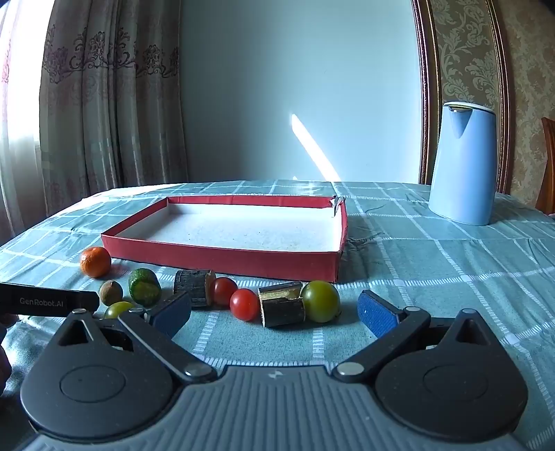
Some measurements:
| the spot at 335,297 camera distance (centimetres) | 19.8 |
| the spot at 228,173 camera distance (centimetres) | 134.3 |
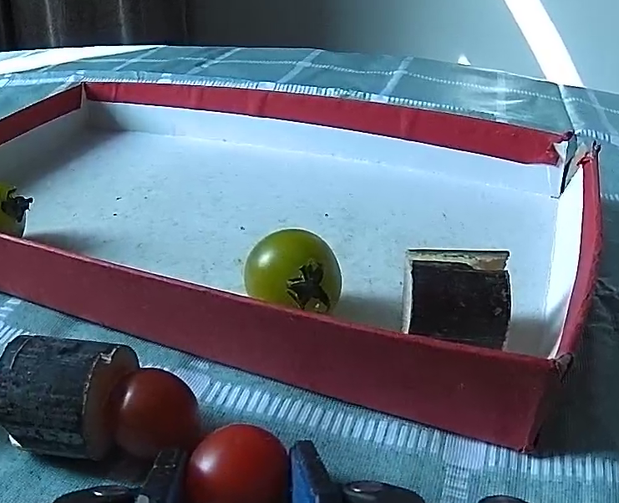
| the spot at 578,64 camera distance (centimetres) | 95.8 |
| the spot at 348,358 camera distance (centimetres) | 17.6 |
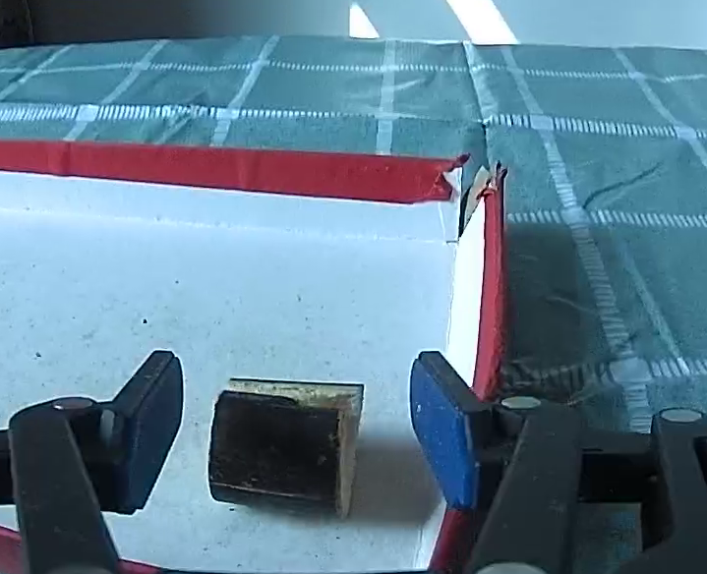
| the spot at 51,509 camera distance (centimetres) | 6.9 |
| the spot at 189,367 camera distance (centimetres) | 23.9 |
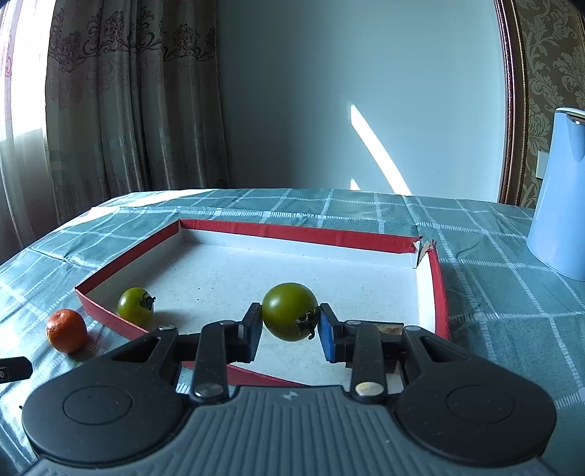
| the spot at 461,79 camera distance (centimetres) | 67.2 |
| the spot at 479,225 camera distance (centimetres) | 38.1 |
